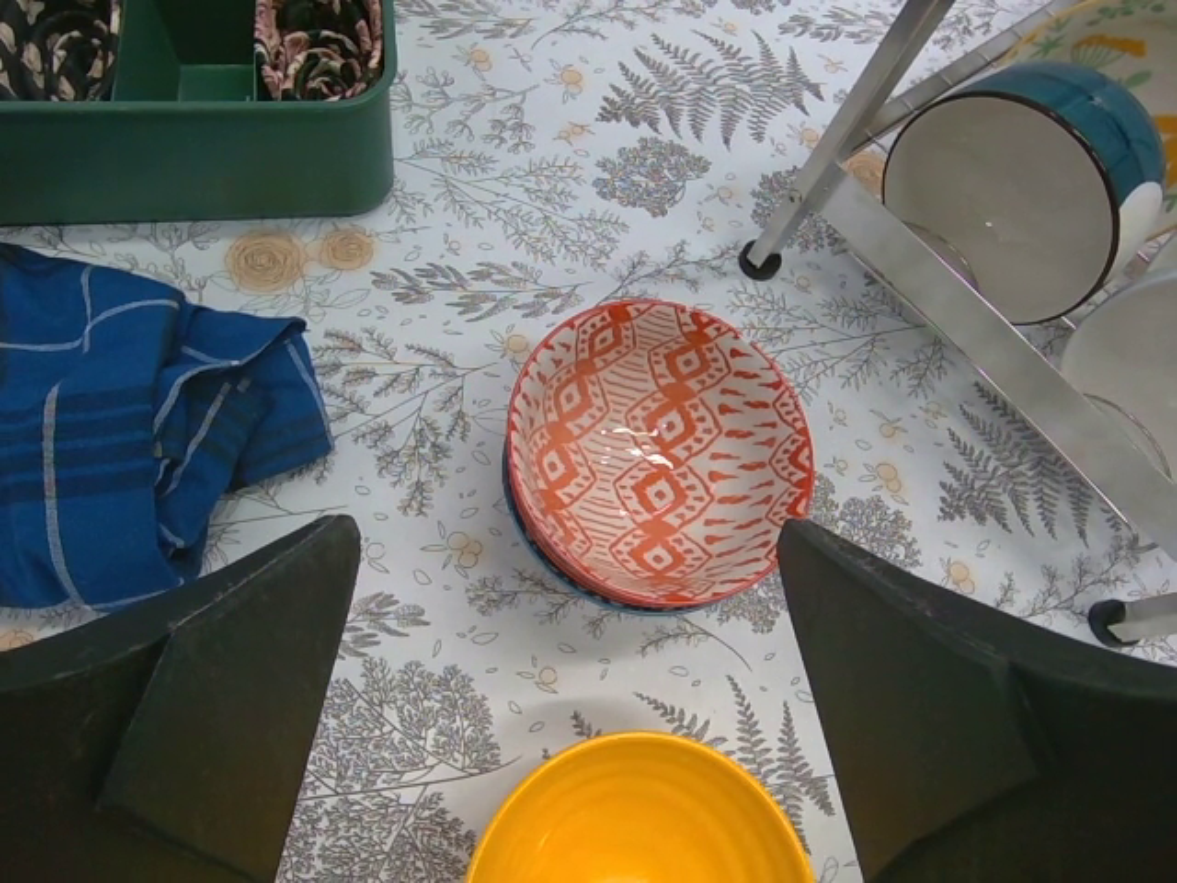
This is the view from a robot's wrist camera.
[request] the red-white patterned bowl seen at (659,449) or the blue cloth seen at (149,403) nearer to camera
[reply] I'd say the blue cloth.
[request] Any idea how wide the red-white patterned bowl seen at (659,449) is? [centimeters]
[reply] Approximately 11.6 cm.
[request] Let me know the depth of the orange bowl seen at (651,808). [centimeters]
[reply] Estimated at 27.9 cm.
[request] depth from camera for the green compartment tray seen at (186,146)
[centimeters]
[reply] The camera is 31.6 cm from the green compartment tray seen at (186,146).
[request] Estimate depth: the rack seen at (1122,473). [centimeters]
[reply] Looks like 31.7 cm.
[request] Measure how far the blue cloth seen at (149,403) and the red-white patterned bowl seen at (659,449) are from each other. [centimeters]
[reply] Around 19.9 cm, point to point.
